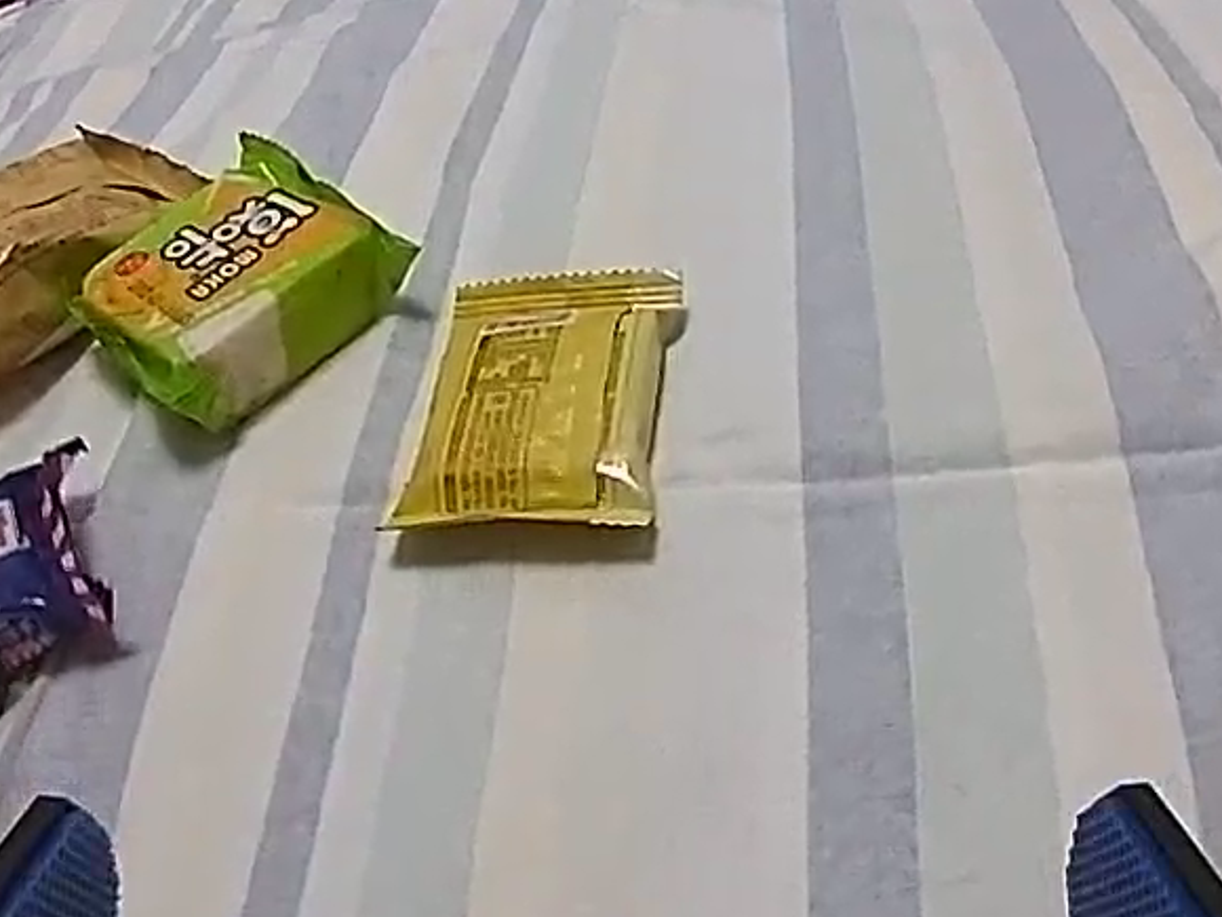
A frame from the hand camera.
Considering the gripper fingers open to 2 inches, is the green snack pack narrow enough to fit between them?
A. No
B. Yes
A. No
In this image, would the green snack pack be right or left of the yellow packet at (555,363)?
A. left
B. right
A. left
